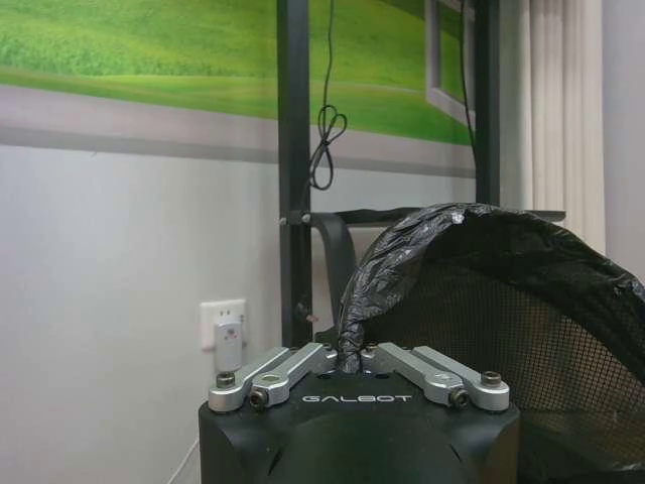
Compute the depth of the trash bin at pixel (484, 301) in camera coordinates.
It's roughly 299 mm from the lens.
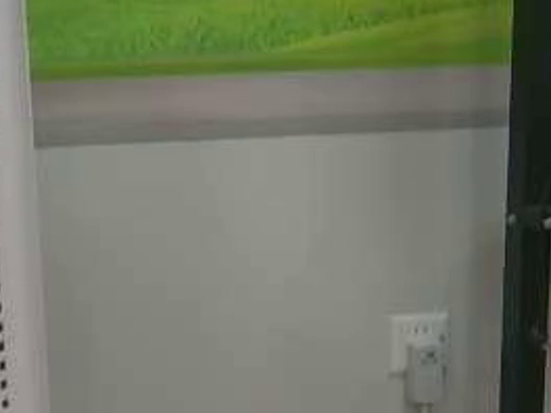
Compute the depth of point (264, 96) in camera coordinates.
It's roughly 1117 mm from the lens.
